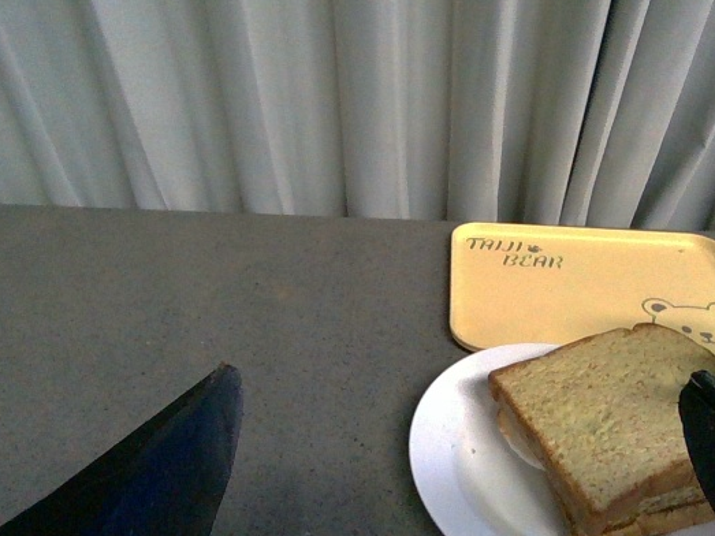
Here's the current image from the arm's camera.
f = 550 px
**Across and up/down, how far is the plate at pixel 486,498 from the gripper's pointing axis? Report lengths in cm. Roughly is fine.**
Right: 4cm, then down: 23cm.

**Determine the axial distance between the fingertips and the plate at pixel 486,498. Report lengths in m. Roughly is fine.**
About 0.15m.

